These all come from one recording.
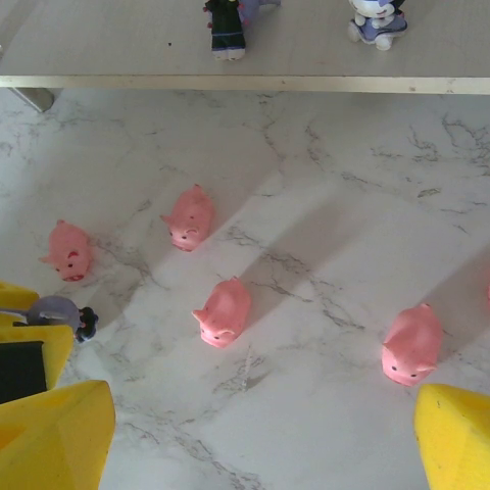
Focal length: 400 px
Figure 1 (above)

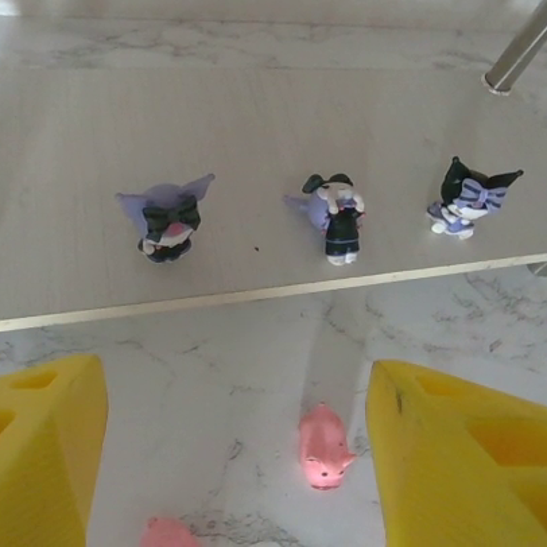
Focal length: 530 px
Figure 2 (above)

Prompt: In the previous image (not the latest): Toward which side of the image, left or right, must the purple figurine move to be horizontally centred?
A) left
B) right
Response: A)

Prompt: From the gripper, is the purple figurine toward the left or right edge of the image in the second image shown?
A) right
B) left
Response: B)

